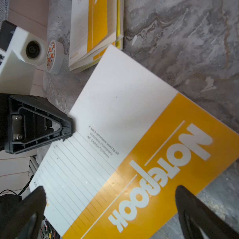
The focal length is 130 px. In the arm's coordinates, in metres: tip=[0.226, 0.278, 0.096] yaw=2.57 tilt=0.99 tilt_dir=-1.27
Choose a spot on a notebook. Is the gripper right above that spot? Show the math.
Notebook: pixel (135, 124)
Going straight down, the gripper lands at: (147, 180)
Gap right in the image ≈ -0.007 m
Gap up in the image ≈ 0.049 m
Image right, in the arm's axes = (cos(yaw), sin(yaw)) = (cos(2.57), sin(2.57)) = (-0.841, 0.541)
Image up, in the arm's axes = (-sin(yaw), cos(yaw)) = (-0.541, -0.841)
Move = gap right × image right + gap up × image up = -0.007 × (-0.841, 0.541) + 0.049 × (-0.541, -0.841) = (-0.021, -0.045) m
Goal = tip + move = (0.226, 0.278) + (-0.021, -0.045) = (0.205, 0.233) m
Distance to move = √((-0.021)² + (-0.045)²) = 0.050 m
Lined up (within 0.02 m)? 0.050 ≥ 0.02, so no
